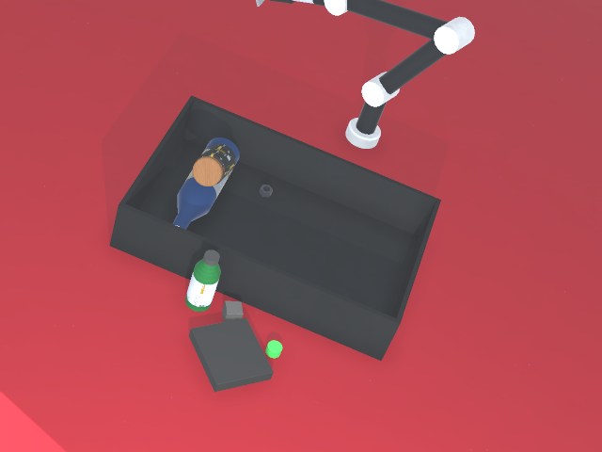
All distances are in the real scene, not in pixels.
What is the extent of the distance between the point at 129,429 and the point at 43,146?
73.6cm

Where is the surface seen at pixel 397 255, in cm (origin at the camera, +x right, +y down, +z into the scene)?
(21.3, 6.6, 252.6)

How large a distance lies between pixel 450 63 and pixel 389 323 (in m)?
1.106

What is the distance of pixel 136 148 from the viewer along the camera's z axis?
2.549 m

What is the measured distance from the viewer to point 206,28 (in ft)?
9.598

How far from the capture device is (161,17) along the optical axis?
9.541ft

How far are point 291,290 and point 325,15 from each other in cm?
111.0

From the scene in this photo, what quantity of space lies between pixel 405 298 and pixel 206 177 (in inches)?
18.68

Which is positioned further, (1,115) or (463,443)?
(1,115)

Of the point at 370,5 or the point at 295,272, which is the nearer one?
the point at 295,272

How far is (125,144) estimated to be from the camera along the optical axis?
2.548m

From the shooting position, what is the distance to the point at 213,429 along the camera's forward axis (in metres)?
2.085

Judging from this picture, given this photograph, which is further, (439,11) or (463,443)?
(439,11)

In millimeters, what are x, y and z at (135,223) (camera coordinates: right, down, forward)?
(-327, -5, 2263)

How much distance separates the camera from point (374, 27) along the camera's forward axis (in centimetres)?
313.2

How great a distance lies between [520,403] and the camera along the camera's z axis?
2326 millimetres

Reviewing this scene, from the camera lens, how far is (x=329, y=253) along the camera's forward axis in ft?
8.119
